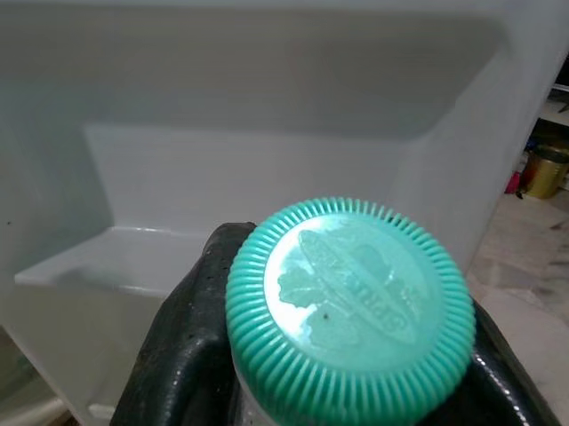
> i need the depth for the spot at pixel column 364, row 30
About 171 mm
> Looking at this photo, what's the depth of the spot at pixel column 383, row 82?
About 191 mm
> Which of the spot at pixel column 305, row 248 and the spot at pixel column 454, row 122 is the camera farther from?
The spot at pixel column 454, row 122
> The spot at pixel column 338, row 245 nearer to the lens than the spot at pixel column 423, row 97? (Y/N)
Y
